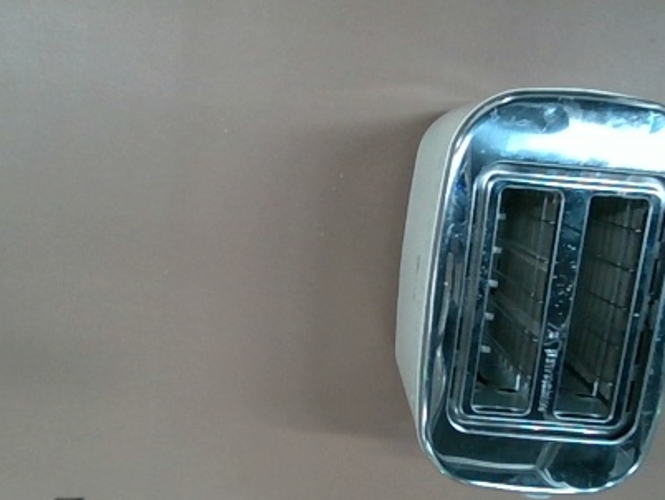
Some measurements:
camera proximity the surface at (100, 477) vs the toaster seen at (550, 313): the toaster seen at (550, 313)
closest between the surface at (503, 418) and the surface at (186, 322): the surface at (503, 418)
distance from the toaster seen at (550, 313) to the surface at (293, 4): 325 millimetres
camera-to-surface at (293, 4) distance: 533 millimetres
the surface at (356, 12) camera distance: 534 millimetres
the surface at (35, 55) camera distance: 537 millimetres
